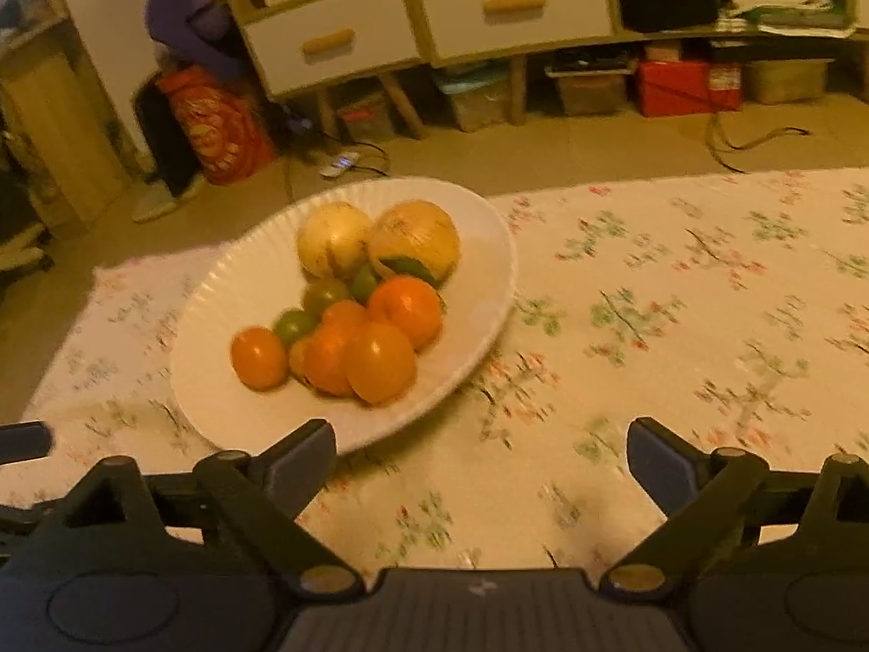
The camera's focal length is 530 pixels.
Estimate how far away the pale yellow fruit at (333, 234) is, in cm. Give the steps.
True size ~ 4.7 cm
Opposite edges: (332, 277), (334, 202)
Apparent size = sqrt((334 - 332)**2 + (277 - 202)**2) = 75 px
Depth = focal length * true size / apparent size = 530 * 4.7 / 75 = 33.2 cm
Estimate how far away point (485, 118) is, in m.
1.131
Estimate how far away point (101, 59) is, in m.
1.237
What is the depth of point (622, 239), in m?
0.315
